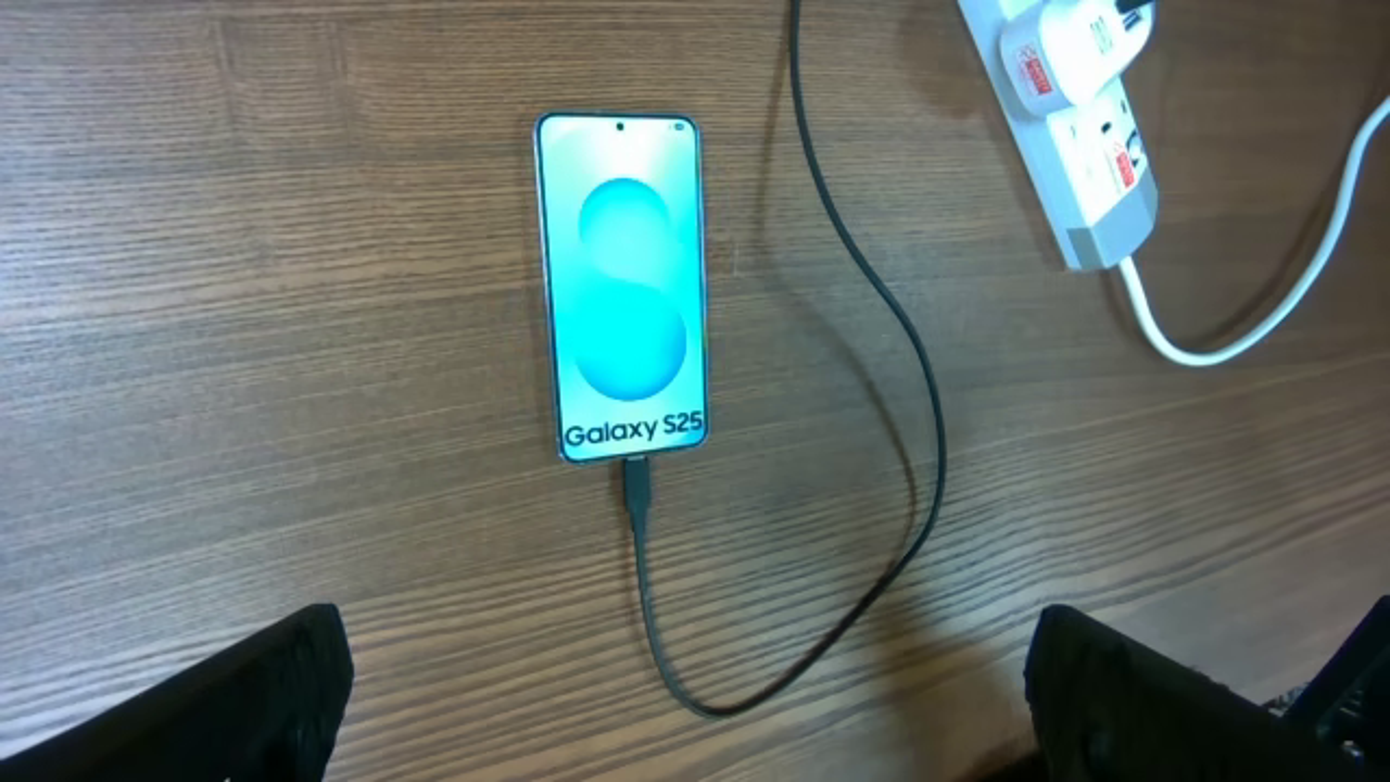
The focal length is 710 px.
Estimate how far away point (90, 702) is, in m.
0.260
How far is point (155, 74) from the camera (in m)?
0.237
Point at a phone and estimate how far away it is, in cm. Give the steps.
Pixel: (615, 159)
Endpoints: (615, 116), (638, 451)
Size in pixels = √((638 − 615)² + (451 − 116)²) = 336 px
Physical size ≈ 14.3 cm
Distance = focal length × physical size ÷ size in pixels = 710 × 14.3 ÷ 336 = 30.2 cm
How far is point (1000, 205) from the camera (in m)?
0.385
